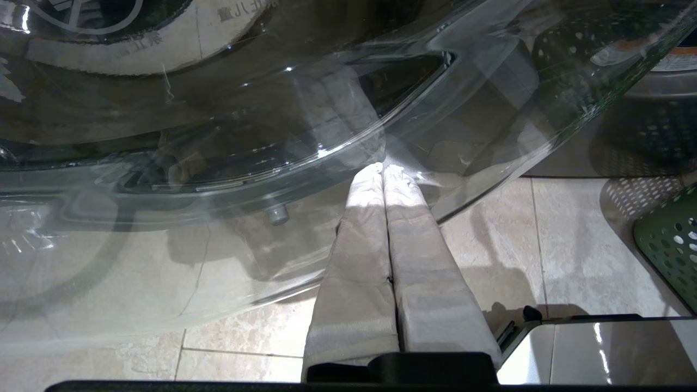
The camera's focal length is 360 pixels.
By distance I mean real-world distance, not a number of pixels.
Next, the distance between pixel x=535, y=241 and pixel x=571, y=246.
7.3 cm

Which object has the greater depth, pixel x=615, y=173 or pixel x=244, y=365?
pixel x=615, y=173

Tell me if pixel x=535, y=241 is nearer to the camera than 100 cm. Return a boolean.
true

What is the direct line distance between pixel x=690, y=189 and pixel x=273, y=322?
78.0 cm

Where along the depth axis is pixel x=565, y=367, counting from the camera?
41.2 cm

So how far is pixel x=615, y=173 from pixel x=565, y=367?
51.4 cm

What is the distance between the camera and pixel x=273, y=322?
66.7 cm

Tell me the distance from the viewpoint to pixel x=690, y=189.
60.8 cm

